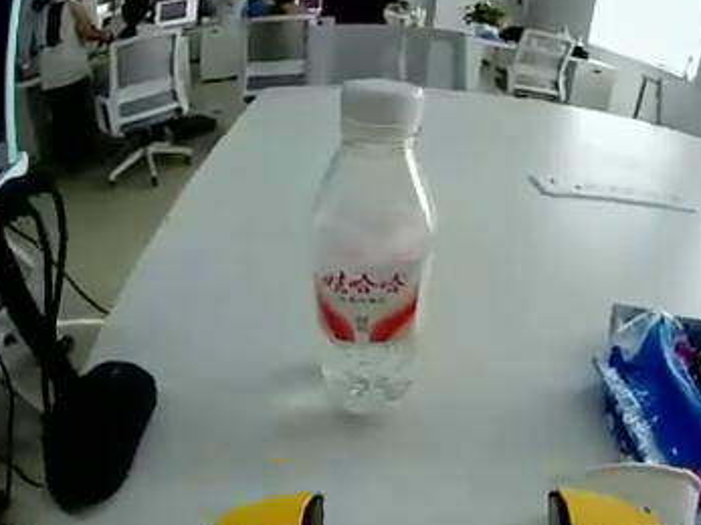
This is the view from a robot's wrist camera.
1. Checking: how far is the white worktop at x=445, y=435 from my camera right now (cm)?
22.0 cm.
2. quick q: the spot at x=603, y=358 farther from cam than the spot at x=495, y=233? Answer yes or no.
No.
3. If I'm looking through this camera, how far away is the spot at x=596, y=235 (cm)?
40.8 cm.
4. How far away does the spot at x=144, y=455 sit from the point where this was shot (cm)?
20.9 cm.
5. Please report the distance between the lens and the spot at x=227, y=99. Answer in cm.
388.7 cm.
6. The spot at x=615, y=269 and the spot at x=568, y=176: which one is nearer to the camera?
The spot at x=615, y=269.
